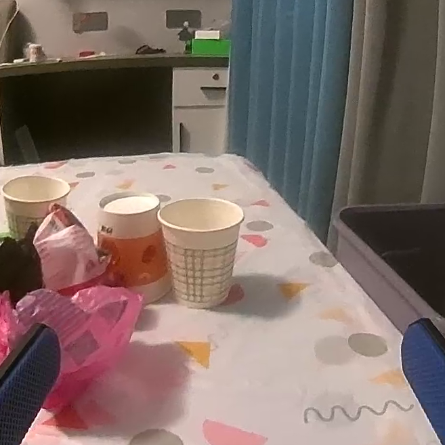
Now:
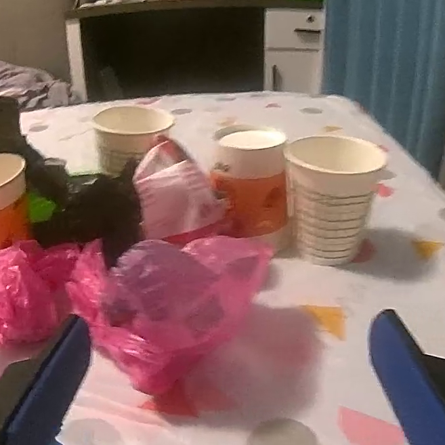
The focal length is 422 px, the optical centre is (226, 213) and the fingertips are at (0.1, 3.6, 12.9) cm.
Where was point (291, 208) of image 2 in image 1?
[168, 261]
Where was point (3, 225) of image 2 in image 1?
out of view
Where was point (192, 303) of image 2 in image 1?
[70, 338]
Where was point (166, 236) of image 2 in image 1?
[60, 288]
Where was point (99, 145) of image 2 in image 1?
[8, 211]
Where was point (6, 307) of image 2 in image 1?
out of view
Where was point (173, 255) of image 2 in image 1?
[56, 301]
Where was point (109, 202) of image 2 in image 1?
[15, 260]
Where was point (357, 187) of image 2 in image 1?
[219, 241]
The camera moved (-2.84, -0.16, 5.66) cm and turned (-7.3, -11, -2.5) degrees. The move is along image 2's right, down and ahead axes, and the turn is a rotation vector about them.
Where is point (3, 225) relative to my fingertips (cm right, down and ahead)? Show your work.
In image 1: out of view, so can't triangulate
Estimated depth ≈ 25.7 cm
Right of the camera ≈ -15.2 cm
Down from the camera ≈ 0.8 cm
Offset = (right, down, depth) - fingertips = (-15.2, 0.8, 25.7) - (0.1, 3.6, 12.9) = (-15.3, -2.8, 12.8) cm
Between the fingers? no
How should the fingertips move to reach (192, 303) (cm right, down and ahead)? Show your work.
In image 1: (70, 338)
Lens distortion: too large to triangulate
Estimated depth ≈ 17.9 cm
Right of the camera = (x - centre x) * depth / focal length = (192 - 226) * 17.9 / 422 = -1.4 cm
Down from the camera = (y - centre y) * depth / focal length = (303 - 213) * 17.9 / 422 = 3.8 cm
Offset = (right, down, depth) - fingertips = (-1.4, 3.8, 17.9) - (0.1, 3.6, 12.9) = (-1.5, 0.2, 5.0) cm
Between the fingers? no
